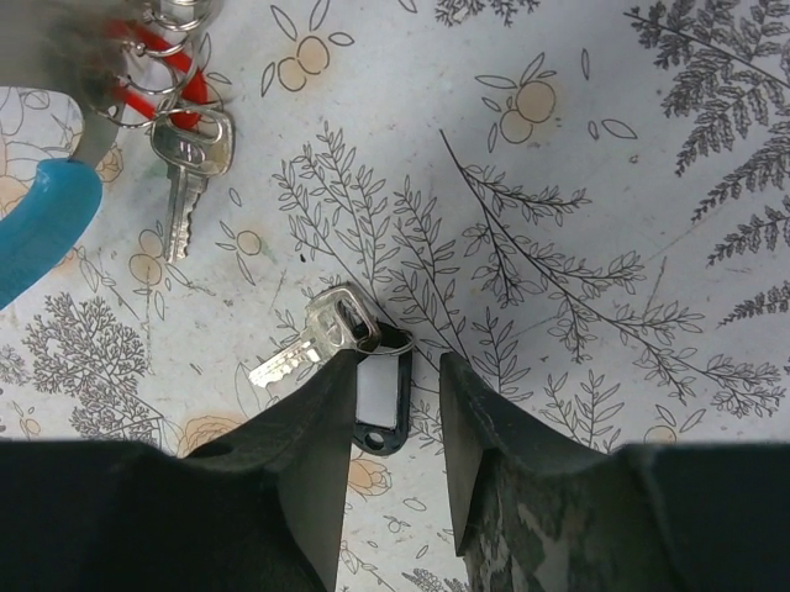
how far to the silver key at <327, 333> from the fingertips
about 1.0 in

